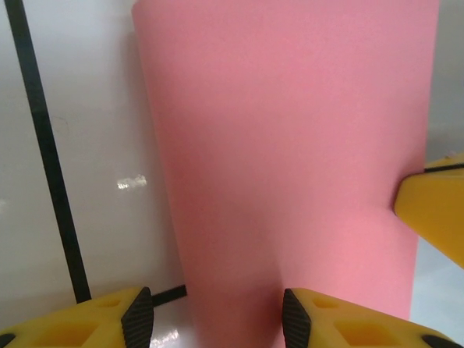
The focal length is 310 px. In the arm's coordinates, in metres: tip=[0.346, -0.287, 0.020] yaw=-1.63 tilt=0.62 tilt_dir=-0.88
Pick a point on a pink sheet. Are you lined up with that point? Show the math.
Pink sheet: at (289, 103)
Where the gripper would land if it went straight down: (217, 301)
Gap right in the picture ≈ 0.019 m
Gap up in the picture ≈ 0.059 m
Picture right, in the arm's axes = (cos(yaw), sin(yaw)) = (cos(-1.63), sin(-1.63)) = (-0.059, -0.998)
Picture up, in the arm's axes = (-sin(yaw), cos(yaw)) = (0.998, -0.059)
Move = gap right · picture right + gap up · picture up = 0.019 · (-0.059, -0.998) + 0.059 · (0.998, -0.059) = (0.058, -0.022) m
Target = tip + move = (0.346, -0.287) + (0.058, -0.022) = (0.404, -0.309) m
Length of the move = √(0.058² + (-0.022)²) = 0.062 m
Lined up (within 0.02 m)? 0.062 ≥ 0.02, so no
